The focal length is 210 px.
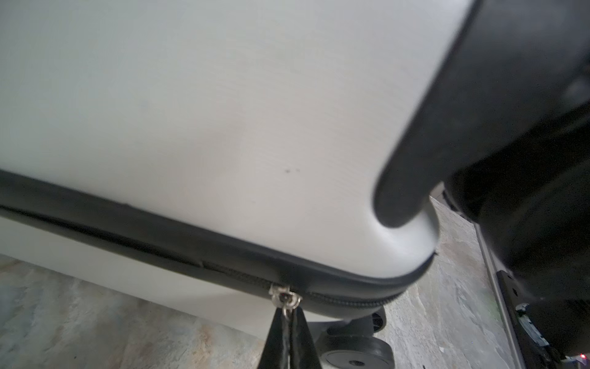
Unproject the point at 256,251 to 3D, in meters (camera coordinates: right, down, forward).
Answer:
(-0.010, 0.017, 0.069)

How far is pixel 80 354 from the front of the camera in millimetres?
139

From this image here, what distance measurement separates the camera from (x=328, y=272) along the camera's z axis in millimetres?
72

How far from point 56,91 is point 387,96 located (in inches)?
3.10

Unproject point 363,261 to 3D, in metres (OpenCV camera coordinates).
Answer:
(0.027, 0.021, 0.071)

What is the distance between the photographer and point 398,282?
0.246 ft

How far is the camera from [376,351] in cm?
14.4

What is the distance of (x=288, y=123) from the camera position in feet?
0.156

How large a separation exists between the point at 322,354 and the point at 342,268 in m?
0.124

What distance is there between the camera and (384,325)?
0.562 ft

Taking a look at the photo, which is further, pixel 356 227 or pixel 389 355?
pixel 389 355

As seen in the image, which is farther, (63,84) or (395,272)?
(395,272)

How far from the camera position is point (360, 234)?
63 millimetres

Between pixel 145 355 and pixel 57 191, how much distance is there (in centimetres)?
14.4

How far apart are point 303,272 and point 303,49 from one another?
62 mm

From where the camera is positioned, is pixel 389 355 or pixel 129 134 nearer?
pixel 129 134

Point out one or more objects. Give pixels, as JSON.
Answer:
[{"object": "black zipper band", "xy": [160, 230]}]

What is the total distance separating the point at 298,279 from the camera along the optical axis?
3.03 inches
